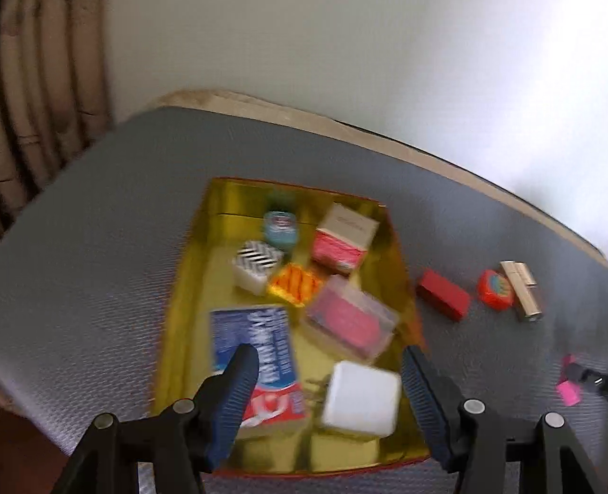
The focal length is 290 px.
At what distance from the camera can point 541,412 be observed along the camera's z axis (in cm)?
20.2

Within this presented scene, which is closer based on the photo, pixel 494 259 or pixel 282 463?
pixel 282 463

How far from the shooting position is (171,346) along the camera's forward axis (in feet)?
0.588

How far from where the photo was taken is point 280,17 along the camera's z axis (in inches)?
15.31

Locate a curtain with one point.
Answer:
(26, 86)

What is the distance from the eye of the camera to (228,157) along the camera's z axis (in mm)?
373

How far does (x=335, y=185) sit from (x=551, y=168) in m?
0.489

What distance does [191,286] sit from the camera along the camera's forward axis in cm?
23.1

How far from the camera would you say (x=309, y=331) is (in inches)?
9.06

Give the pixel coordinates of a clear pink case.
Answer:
[350,325]

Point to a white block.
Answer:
[362, 399]

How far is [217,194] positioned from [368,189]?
0.650ft

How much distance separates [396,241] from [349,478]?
8.02 inches

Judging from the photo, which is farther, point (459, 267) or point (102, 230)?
point (459, 267)

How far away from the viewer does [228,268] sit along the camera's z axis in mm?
265

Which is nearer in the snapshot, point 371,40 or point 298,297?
point 298,297

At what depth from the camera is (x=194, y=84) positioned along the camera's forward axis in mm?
514

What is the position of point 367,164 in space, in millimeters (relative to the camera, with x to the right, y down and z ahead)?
(91, -123, 415)

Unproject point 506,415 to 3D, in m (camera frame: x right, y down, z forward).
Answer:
(0.198, 0.165, 0.202)

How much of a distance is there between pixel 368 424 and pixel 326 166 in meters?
0.321
